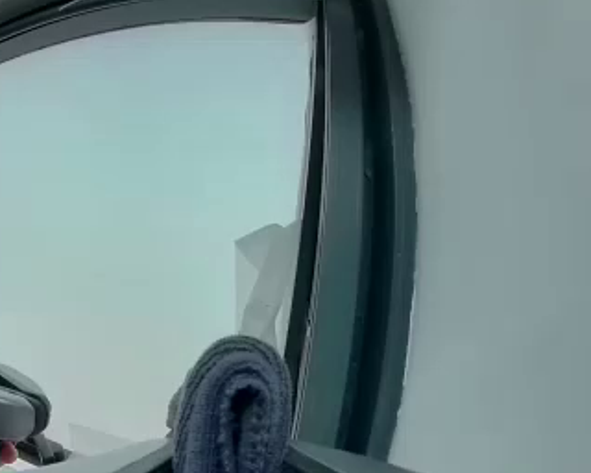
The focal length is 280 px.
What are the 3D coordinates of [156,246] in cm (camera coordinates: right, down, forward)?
(-18.5, 0.8, 34.6)

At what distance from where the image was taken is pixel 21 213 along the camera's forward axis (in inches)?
13.04

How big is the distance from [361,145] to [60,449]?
57.2 centimetres

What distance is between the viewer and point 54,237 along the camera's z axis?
33.2cm

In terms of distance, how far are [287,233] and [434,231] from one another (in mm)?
177

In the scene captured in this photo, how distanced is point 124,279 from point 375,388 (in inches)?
13.29

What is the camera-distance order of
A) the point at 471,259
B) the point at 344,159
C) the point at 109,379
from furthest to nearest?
the point at 109,379, the point at 344,159, the point at 471,259

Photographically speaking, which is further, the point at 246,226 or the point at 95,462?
the point at 246,226

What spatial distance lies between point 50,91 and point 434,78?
0.555 metres

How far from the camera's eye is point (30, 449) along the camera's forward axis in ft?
0.736

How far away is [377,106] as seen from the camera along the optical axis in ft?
0.816

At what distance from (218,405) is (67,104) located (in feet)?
1.755

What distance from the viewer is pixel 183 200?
36.0cm

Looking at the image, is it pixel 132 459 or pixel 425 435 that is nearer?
pixel 132 459

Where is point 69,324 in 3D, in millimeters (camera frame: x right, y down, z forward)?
(-334, 116, 314)

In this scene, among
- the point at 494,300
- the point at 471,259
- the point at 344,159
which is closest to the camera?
the point at 494,300

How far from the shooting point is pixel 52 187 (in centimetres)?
34.3

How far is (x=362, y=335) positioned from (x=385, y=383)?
0.128 feet

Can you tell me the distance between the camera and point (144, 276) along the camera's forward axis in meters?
0.338

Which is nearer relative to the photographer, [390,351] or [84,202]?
[390,351]

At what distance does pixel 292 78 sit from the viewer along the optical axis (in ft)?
1.358

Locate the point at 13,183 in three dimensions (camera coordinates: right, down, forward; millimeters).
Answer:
(-460, -122, 337)

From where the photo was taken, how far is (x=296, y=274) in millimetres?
298
